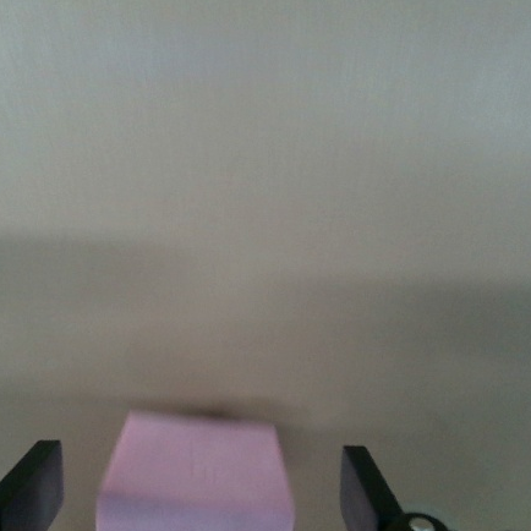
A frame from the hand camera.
- As viewed from the wrist camera, by how much is the pink block at (195, 498) above or below the gripper's line? [meters]
- It's 0.003 m down.
